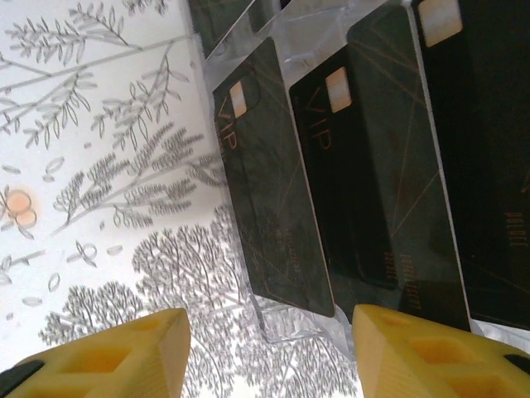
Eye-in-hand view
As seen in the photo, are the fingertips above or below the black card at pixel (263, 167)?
Below.
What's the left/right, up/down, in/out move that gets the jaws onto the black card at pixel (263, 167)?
Left 0.2 centimeters, up 3.1 centimeters, forward 4.4 centimeters.
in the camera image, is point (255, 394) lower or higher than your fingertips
Lower.
